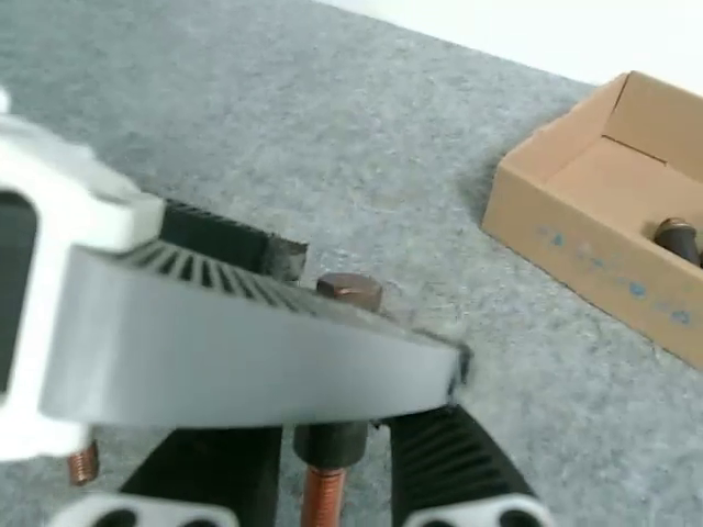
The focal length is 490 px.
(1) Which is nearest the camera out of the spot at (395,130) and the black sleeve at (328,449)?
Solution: the black sleeve at (328,449)
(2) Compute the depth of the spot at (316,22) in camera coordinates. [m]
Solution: ~0.497 m
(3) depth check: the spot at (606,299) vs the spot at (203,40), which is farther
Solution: the spot at (203,40)
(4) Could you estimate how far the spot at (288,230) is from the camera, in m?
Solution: ~0.300 m
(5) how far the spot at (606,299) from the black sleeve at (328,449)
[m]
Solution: ~0.197 m
